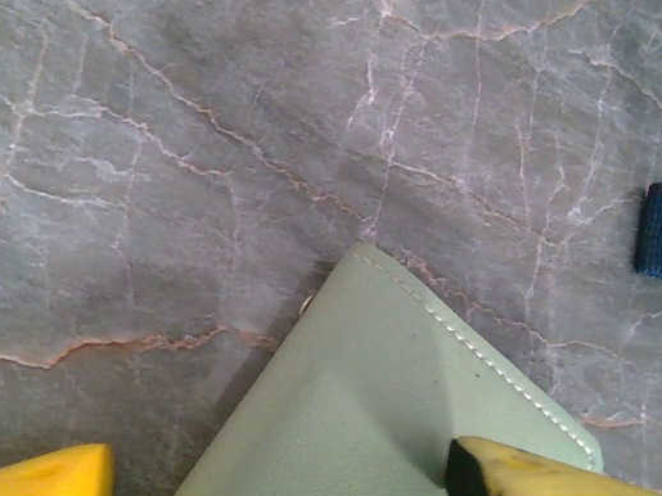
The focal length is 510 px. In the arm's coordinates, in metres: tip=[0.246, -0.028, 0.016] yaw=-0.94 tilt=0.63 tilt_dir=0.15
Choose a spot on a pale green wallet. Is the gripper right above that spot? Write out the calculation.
Pale green wallet: pixel (390, 407)
Spot straight below the gripper: (286, 465)
Offset right in the picture ≈ 0.018 m
Offset up in the picture ≈ 0.011 m
Picture right, in the arm's axes = (cos(yaw), sin(yaw)) = (cos(-0.94), sin(-0.94)) = (0.590, -0.808)
Picture up, in the arm's axes = (-sin(yaw), cos(yaw)) = (0.808, 0.590)
Move = offset right × picture right + offset up × picture up = 0.018 × (0.590, -0.808) + 0.011 × (0.808, 0.590) = (0.020, -0.008) m
Goal = tip + move = (0.246, -0.028) + (0.020, -0.008) = (0.266, -0.036) m
Length of the move = √(0.020² + (-0.008)²) = 0.022 m
Lined up (within 0.02 m)? 0.022 ≥ 0.02, so no
